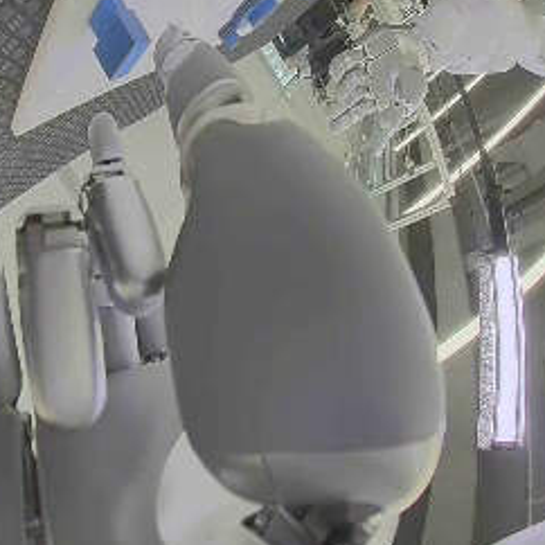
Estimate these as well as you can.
Operator: I want to know how far the spot at x=172, y=5 is from the camera. Give it in m.
Robot: It's roughly 0.141 m from the lens.
Operator: Pick the nearer of the spot at x=217, y=7 and the spot at x=129, y=37.
Robot: Pretty sure it's the spot at x=129, y=37.
Operator: How far is the spot at x=16, y=82 from where the picture was taken? Give it in m.
Robot: Looks like 0.098 m.
